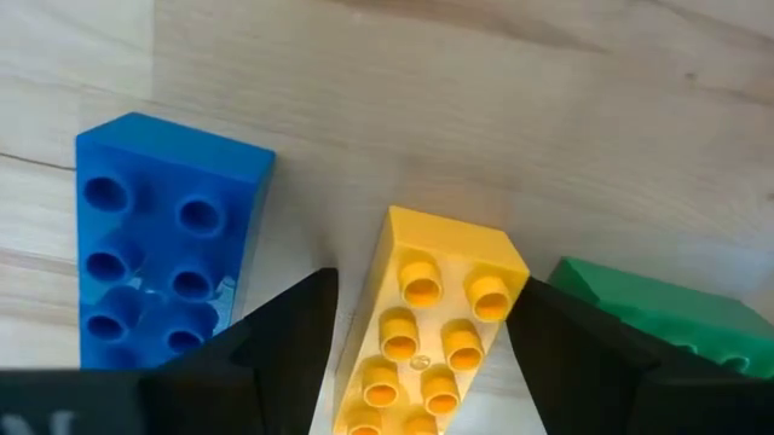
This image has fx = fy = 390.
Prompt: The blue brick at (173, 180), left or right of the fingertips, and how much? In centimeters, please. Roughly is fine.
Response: Left: 5 centimeters

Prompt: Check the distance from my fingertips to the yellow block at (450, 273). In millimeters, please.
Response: 27 millimeters

